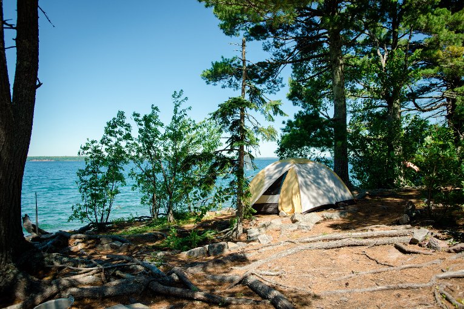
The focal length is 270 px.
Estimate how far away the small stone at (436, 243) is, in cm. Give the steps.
Edge pixels: (428, 239), (448, 246)
True size ≈ 36.6 cm
Apparent size = √((448 − 428)² + (246 − 239)²) = 21 px
Distance from the camera = focal length × true size ÷ apparent size = 270 × 36.6 ÷ 21 = 470.6 cm
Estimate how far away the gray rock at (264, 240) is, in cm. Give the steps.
Edge pixels: (257, 239), (272, 239)
True size ≈ 36.2 cm
Apparent size = 272 − 257 = 15 px
Distance from the camera = focal length × true size ÷ apparent size = 270 × 36.2 ÷ 15 = 651.6 cm
